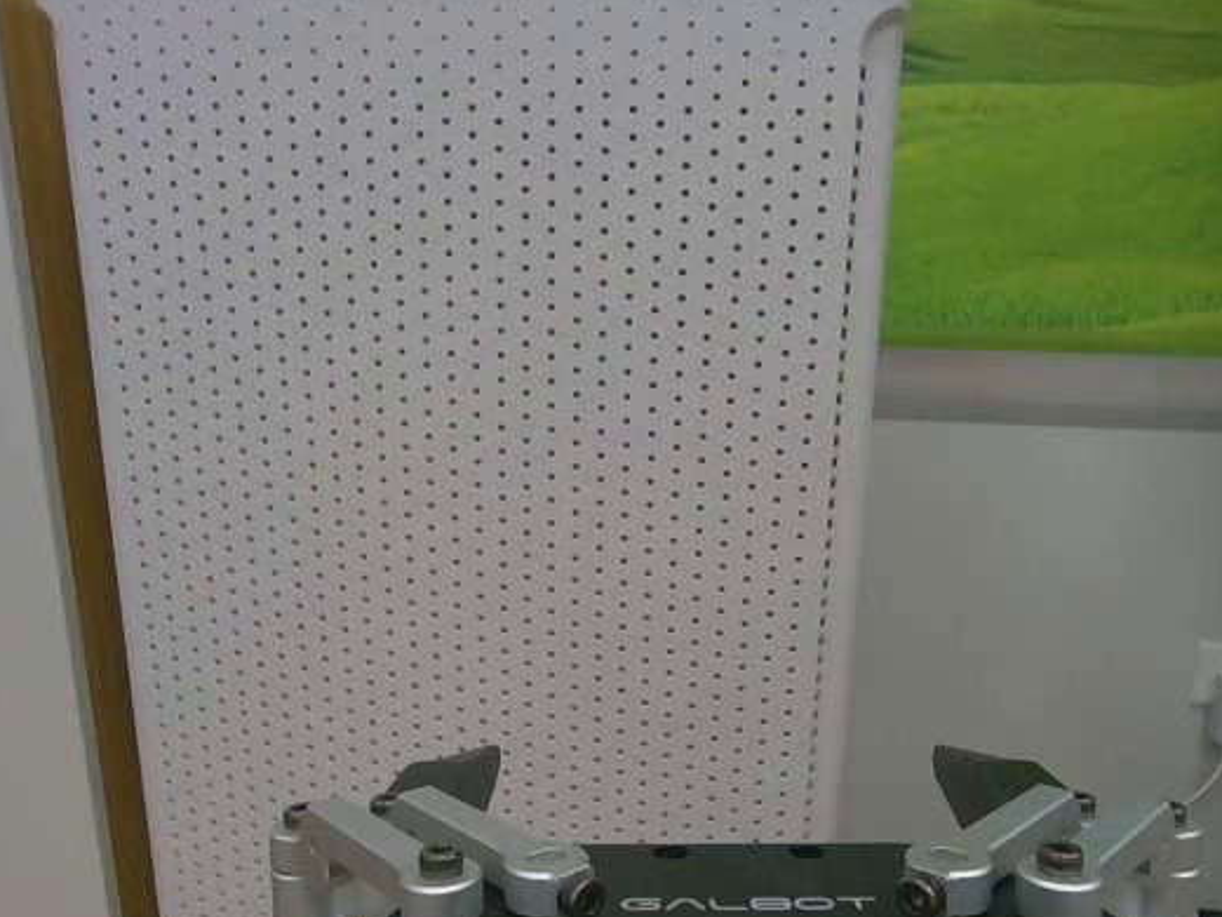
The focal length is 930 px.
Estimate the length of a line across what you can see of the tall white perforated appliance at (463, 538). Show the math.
Real size ≈ 53.4 cm
Opposite edges: (116, 538), (856, 538)
Size in the image = 856 - 116 = 740 px
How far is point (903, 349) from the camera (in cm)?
107.8
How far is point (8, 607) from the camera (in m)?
0.723
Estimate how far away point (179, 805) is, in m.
0.726
